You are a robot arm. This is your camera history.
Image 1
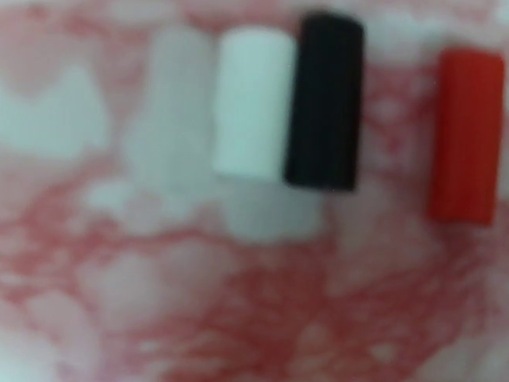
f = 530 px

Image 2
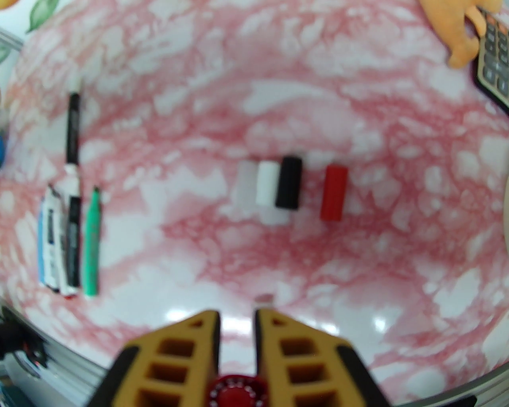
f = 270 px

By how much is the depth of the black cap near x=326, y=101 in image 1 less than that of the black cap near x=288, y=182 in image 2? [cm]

7.8 centimeters

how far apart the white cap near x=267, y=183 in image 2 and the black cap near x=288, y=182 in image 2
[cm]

approximately 1.6 centimeters

